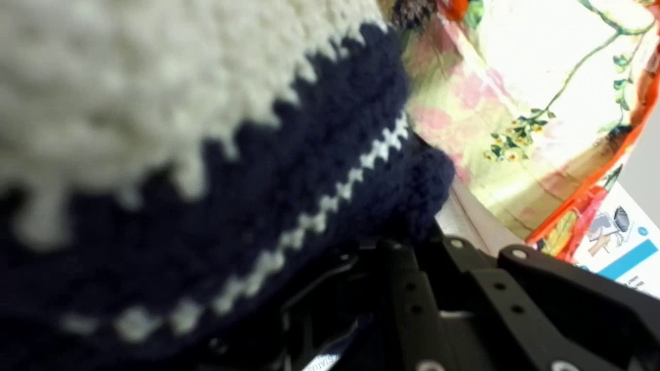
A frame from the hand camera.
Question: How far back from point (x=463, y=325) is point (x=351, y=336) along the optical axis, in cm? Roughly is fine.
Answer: 3 centimeters

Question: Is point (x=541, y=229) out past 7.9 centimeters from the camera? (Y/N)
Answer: Y

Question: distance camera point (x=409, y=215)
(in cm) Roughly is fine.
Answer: 14 centimeters

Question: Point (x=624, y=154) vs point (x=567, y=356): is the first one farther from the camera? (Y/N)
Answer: Y

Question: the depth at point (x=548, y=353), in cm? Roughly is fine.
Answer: 7 centimeters

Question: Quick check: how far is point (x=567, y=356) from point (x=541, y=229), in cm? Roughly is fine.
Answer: 12 centimeters

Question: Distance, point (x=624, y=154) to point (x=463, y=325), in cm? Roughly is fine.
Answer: 14 centimeters

